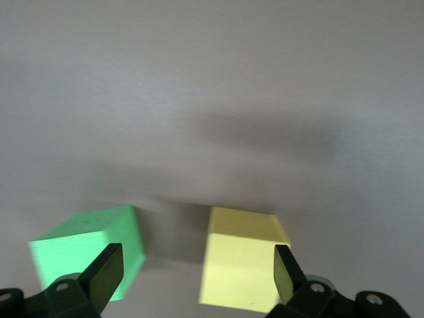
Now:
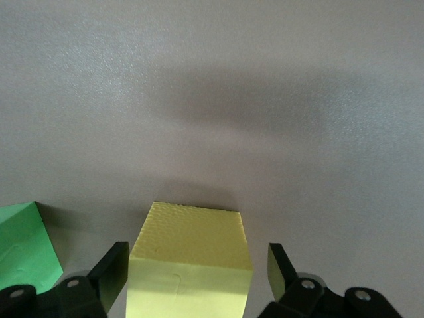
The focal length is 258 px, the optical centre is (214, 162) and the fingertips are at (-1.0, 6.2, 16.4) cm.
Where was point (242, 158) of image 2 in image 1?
[275, 175]
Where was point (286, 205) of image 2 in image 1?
[308, 210]
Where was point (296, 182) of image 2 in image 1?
[315, 193]
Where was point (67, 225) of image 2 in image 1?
[152, 222]
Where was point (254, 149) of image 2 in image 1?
[283, 169]
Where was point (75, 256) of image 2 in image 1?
[155, 246]
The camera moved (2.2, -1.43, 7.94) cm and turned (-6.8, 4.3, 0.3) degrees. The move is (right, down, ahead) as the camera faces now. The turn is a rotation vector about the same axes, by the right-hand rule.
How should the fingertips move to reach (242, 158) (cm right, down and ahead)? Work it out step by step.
In image 1: (275, 175)
Lens distortion: small
Corrected for the turn = (275, 175) rotated by (6.8, -4.3, -0.3) degrees = (255, 144)
Disparity in y = 144 − 158 = -14 px
Pixels from centre = 144 − 162 = -18 px
Depth = (focal length × move down − pixels from centre × move ahead) ÷ disparity = (258 × (-1.43) − (-18) × 7.94) ÷ (-14) = (-368.94 − (-142.92)) ÷ (-14) = -226.02 ÷ (-14) = 16.1 cm
Right of the camera = (x − centre x) × depth ÷ focal length = (242 − 214) × 16.1 ÷ 258 = 1.7 cm
Down from the camera = (y − centre y) × depth ÷ focal length = (158 − 162) × 16.1 ÷ 258 = -0.2 cm
Offset = (right, down, depth) − fingertips = (1.7, -0.2, 16.1) − (-1.0, 6.2, 16.4) = (2.7, -6.4, -0.3) cm
Would closing now pinch that exact spot? no
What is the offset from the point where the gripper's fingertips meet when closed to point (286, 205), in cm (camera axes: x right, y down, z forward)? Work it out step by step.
In image 1: (308, 210)
Lens distortion: small
Corrected for the turn = (308, 210) rotated by (6.8, -4.3, -0.3) degrees = (286, 178)
Disparity in y = 178 − 205 = -27 px
Pixels from centre = 178 − 162 = 16 px
Depth = (focal length × move down − pixels from centre × move ahead) ÷ disparity = (258 × (-1.43) − 16 × 7.94) ÷ (-27) = (-368.94 − 127.04) ÷ (-27) = -495.98 ÷ (-27) = 18.4 cm
Right of the camera = (x − centre x) × depth ÷ focal length = (286 − 214) × 18.4 ÷ 258 = 5.1 cm
Down from the camera = (y − centre y) × depth ÷ focal length = (205 − 162) × 18.4 ÷ 258 = 3.1 cm
Offset = (right, down, depth) − fingertips = (5.1, 3.1, 18.4) − (-1.0, 6.2, 16.4) = (6.1, -3.1, 2.0) cm
Would closing now pinch that exact spot? no
